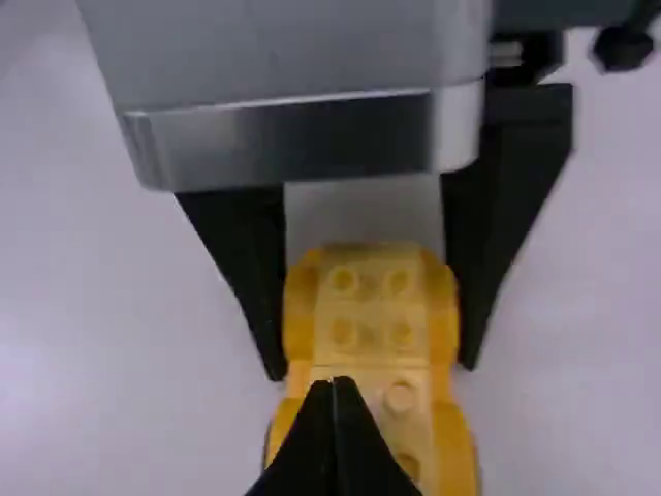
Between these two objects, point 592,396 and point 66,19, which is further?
point 66,19

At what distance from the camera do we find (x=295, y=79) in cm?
6.3

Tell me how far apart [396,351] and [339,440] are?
1.82 inches

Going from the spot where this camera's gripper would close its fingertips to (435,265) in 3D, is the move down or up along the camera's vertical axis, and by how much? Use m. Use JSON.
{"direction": "up", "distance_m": 0.031}

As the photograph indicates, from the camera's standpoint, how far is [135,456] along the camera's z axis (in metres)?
0.138

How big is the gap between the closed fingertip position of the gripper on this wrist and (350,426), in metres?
0.027

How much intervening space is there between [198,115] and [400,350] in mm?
75

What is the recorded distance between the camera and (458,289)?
0.411ft

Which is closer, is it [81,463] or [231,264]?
[231,264]

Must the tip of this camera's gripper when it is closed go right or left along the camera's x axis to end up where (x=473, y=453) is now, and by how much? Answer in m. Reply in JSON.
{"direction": "right", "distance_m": 0.035}

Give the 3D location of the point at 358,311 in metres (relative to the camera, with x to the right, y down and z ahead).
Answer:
(0.007, 0.016, 0.112)

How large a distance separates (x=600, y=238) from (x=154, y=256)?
0.187 meters

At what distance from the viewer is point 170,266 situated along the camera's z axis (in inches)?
6.76

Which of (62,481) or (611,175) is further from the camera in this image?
(611,175)

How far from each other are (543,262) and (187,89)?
0.148 m

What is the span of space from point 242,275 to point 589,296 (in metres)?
0.130

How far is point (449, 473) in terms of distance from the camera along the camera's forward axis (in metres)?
0.096

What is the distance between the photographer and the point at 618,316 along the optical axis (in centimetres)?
14.9

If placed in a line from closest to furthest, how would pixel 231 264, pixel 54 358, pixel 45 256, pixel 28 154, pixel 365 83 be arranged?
pixel 365 83
pixel 231 264
pixel 54 358
pixel 45 256
pixel 28 154

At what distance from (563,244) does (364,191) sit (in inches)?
3.38

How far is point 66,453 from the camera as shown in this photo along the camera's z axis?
0.139 metres

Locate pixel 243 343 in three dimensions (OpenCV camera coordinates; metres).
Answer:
(-0.034, 0.034, 0.154)

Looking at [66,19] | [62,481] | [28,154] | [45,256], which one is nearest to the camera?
[62,481]

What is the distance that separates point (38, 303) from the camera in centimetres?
16.8

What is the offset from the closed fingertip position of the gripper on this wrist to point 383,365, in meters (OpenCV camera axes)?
(0.013, -0.005, 0.012)

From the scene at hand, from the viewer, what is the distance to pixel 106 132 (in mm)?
212

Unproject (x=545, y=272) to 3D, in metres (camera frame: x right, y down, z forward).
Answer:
(0.085, 0.008, 0.159)
